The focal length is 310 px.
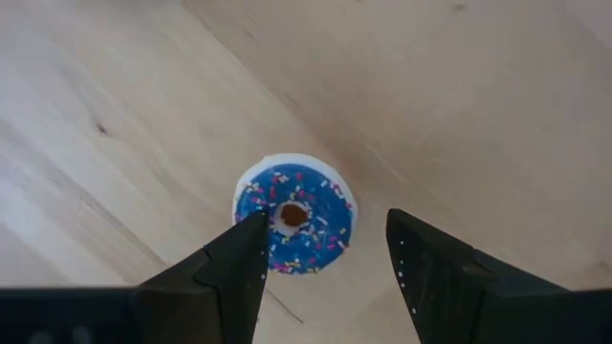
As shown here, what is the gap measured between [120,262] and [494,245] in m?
0.17

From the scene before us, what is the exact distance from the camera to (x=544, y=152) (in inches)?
4.59

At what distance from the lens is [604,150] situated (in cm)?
11.4

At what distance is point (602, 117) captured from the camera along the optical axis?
0.11 meters

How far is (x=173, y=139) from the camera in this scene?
13.5 centimetres

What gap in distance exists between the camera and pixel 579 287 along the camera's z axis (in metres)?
0.13

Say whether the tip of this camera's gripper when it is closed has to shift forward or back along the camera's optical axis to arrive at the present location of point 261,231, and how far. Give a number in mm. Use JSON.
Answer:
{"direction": "back", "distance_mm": 23}

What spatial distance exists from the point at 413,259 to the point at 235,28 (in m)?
0.11

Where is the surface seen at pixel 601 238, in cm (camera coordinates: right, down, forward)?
(11.7, 2.6, 12.1)

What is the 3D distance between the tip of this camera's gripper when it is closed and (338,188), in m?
0.01

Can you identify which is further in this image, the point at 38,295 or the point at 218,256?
the point at 218,256

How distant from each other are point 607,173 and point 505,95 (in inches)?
1.92

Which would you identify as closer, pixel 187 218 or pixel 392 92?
pixel 392 92

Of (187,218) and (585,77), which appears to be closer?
(585,77)

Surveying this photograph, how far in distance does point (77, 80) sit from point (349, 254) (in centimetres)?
14.1

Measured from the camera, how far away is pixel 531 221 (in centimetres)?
12.3

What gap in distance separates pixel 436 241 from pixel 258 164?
69 mm

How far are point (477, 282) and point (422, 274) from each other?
0.078 ft

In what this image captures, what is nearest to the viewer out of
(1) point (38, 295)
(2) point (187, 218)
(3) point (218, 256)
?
(1) point (38, 295)

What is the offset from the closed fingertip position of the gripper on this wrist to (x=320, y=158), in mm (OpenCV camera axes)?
(-4, -24, 19)

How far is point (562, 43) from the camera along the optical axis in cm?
10.9

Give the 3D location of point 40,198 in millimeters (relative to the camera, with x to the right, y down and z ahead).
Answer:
(-129, 13, 150)

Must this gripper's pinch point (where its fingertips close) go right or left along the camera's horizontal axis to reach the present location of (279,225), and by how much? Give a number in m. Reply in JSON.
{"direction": "left", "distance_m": 0.020}

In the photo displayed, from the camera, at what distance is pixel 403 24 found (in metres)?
0.11

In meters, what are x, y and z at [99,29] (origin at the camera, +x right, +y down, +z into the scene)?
(-0.085, -0.059, 0.128)

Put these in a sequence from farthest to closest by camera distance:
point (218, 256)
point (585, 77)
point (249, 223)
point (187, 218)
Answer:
point (187, 218), point (585, 77), point (249, 223), point (218, 256)

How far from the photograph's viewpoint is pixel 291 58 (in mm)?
121
